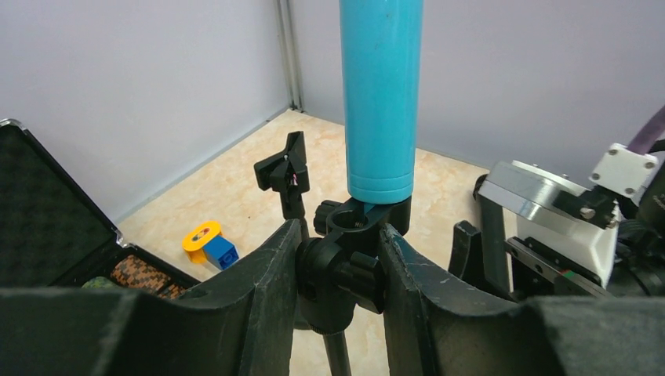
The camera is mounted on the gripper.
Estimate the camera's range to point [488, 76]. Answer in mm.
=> 619 mm
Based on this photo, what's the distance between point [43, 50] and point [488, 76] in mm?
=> 693 mm
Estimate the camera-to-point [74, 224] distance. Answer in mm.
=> 470 mm
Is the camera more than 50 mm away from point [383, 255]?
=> yes
